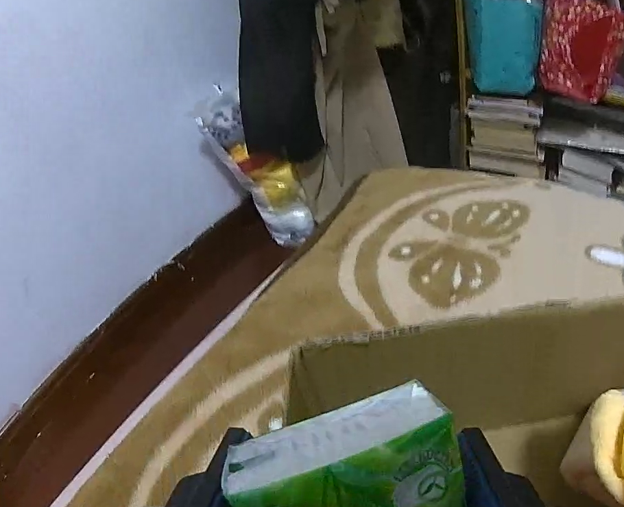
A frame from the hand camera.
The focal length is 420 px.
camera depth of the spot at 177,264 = 1.13 m
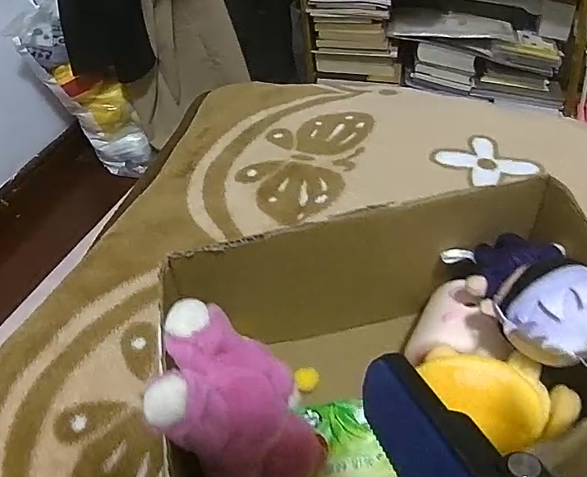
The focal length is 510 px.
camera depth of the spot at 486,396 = 0.23 m
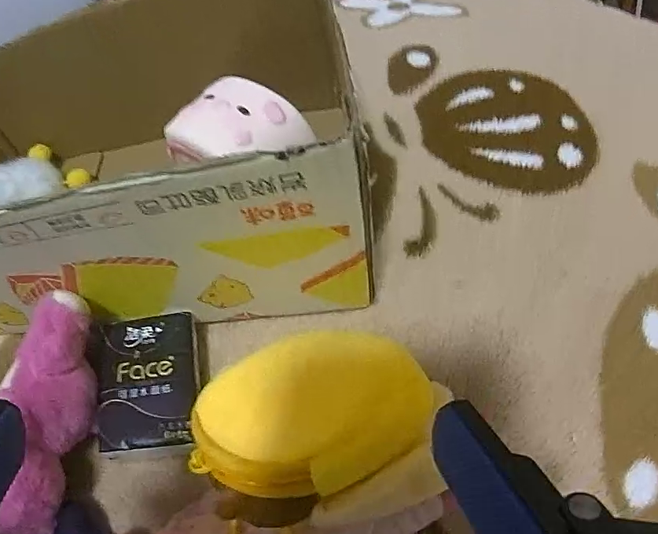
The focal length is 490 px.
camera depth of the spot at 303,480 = 0.13 m
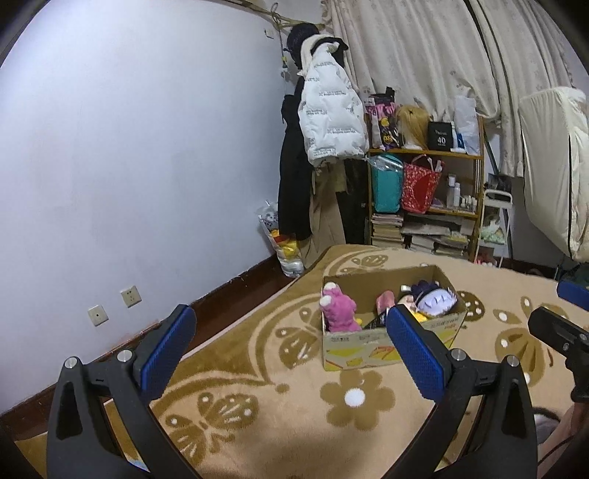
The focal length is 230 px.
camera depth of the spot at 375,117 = 1.04 m
